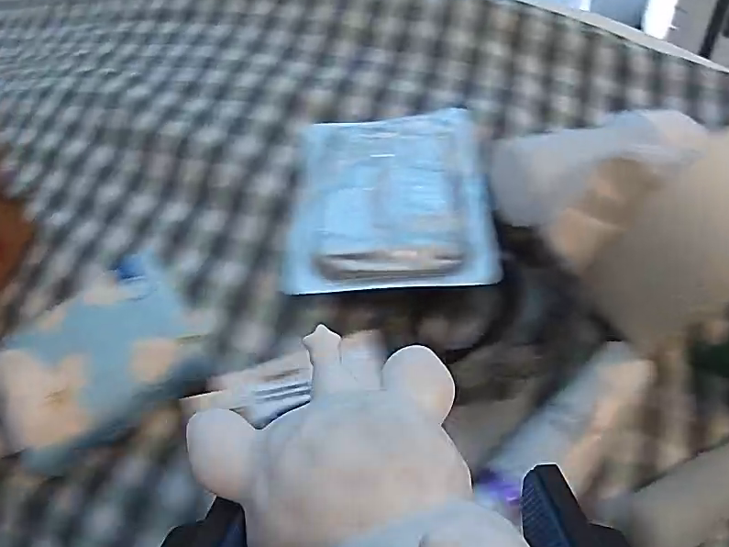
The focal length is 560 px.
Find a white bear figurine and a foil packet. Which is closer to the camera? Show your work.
White bear figurine: pixel (380, 529), depth ≈ 8.2 cm
Foil packet: pixel (388, 205), depth ≈ 20.2 cm
Compare the depths: 8.2 < 20.2
Answer: white bear figurine
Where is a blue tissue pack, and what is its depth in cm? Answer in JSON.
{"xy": [94, 384], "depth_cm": 16.0}
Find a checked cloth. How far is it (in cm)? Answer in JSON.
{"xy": [195, 106], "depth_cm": 23.9}
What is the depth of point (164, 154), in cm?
22.7
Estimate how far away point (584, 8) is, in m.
1.200
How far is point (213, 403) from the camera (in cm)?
17.5
